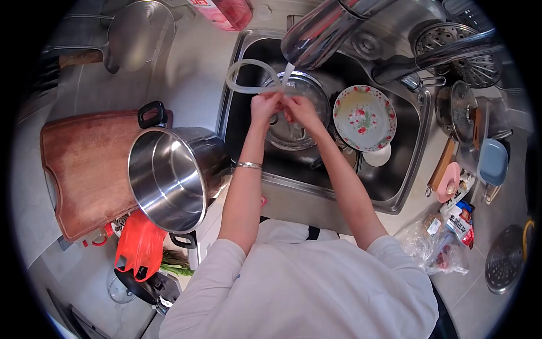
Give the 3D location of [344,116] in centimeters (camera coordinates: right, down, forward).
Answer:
(19.9, -17.3, 45.1)

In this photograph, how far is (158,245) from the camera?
44.4 centimetres

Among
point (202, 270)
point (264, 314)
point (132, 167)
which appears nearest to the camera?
point (264, 314)

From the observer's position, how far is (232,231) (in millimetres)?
290

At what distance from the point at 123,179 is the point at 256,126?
35.4cm

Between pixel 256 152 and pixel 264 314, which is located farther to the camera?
pixel 256 152

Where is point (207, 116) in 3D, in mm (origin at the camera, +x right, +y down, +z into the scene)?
(-178, -158, 411)

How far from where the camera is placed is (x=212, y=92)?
1.285 feet

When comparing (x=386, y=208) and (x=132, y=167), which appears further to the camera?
(x=386, y=208)

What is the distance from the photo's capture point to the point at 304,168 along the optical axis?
0.723 metres

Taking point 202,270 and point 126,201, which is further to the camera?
point 126,201

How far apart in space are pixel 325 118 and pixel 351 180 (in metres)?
0.279

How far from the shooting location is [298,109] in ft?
1.216

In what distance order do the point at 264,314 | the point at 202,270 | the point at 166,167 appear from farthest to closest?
the point at 166,167, the point at 202,270, the point at 264,314

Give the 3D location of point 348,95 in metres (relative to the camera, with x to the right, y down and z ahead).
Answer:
(0.216, -0.239, 0.438)

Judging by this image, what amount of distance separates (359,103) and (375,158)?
0.211m

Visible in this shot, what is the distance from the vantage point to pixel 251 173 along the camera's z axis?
1.112ft

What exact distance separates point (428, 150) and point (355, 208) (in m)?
0.329

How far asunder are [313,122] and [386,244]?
0.930 feet

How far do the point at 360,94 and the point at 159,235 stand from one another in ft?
2.551

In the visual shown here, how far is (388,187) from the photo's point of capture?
1.582 feet

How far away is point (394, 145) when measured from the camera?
0.513 meters

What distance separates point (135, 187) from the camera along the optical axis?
32.1 cm
